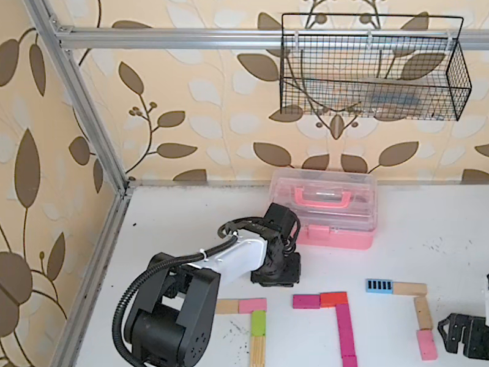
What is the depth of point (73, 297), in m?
1.06
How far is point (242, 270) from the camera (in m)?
0.69
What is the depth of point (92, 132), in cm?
111.7
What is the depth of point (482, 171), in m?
1.24
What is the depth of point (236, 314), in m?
0.97
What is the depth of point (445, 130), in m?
1.13
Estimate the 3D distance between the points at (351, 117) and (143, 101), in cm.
50.2
